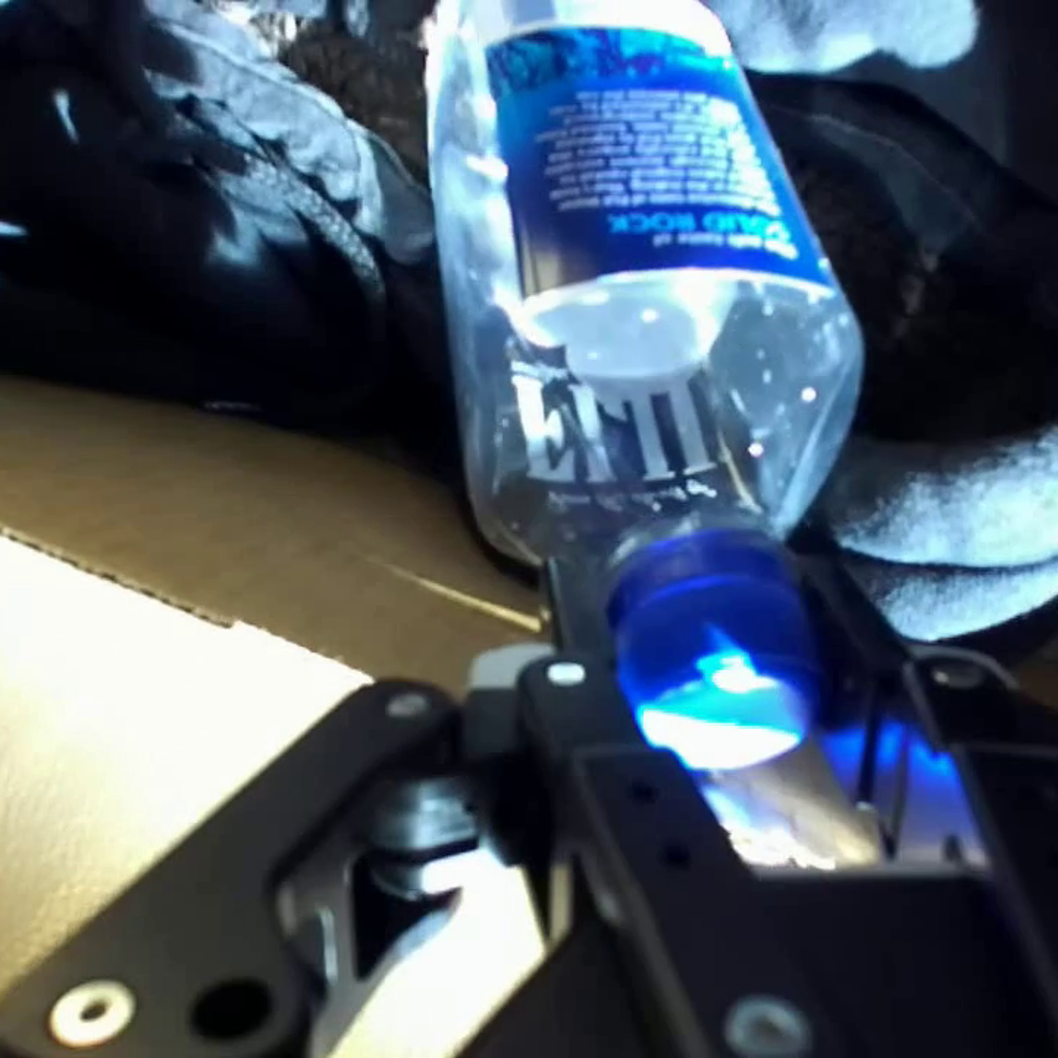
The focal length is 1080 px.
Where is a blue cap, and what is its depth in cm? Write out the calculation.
Position in the image: (714, 641)
Opposite edges: (686, 534), (742, 767)
Apparent span = sqrt((742 - 686)^2 + (767 - 534)^2) = 240 px
True span: about 3.4 cm
Distance from the camera = focal length * true span / apparent span = 1080 * 3.4 / 240 = 15.3 cm
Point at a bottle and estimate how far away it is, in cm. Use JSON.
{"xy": [656, 340], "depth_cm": 16.6}
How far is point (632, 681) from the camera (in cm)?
14.5
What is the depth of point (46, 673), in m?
0.197
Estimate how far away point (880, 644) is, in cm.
13.8
